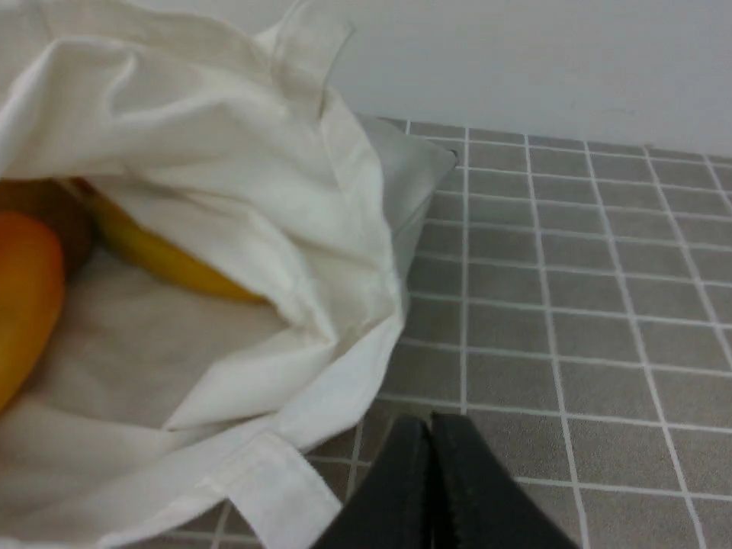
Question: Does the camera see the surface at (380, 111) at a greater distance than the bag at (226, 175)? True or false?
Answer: True.

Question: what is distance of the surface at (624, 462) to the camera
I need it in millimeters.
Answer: It's 335 millimeters away.

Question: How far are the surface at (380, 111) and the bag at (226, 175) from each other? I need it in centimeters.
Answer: Roughly 30.3 centimeters in a straight line.

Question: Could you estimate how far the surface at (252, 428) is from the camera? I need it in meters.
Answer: Estimated at 0.295 meters.

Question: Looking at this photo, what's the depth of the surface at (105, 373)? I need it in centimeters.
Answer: Looks like 35.9 centimeters.

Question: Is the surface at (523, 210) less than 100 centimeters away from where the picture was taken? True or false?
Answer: True.

